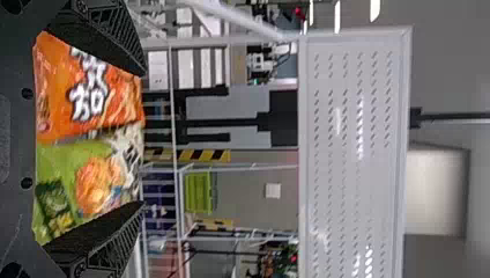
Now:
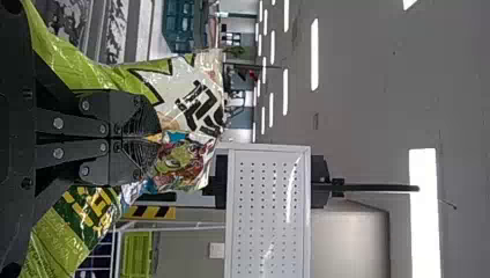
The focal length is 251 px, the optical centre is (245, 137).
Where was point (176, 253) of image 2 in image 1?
[233, 192]
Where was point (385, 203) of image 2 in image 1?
[465, 140]
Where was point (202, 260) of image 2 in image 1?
[260, 199]
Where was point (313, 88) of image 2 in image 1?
[373, 18]
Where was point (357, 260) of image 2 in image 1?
[426, 201]
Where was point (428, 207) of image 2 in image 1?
out of view
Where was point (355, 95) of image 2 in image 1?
[431, 15]
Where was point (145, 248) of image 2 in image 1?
[205, 187]
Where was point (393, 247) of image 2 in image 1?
[473, 188]
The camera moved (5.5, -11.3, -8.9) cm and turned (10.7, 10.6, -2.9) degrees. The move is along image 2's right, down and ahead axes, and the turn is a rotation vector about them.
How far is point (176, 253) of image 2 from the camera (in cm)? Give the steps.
In image 1: (233, 192)
Lens distortion: small
Corrected for the turn = (233, 192) rotated by (-10.7, -10.6, 2.9) degrees = (179, 244)
Parallax in y = 244 - 253 = -9 px, too small to triangulate
Depth ≈ 210.7 cm
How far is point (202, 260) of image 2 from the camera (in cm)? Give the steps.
In image 1: (260, 199)
Lens distortion: small
Corrected for the turn = (260, 199) rotated by (-10.7, -10.6, 2.9) degrees = (208, 252)
Parallax in y = 252 - 260 = -8 px, too small to triangulate
Depth ≈ 211.8 cm
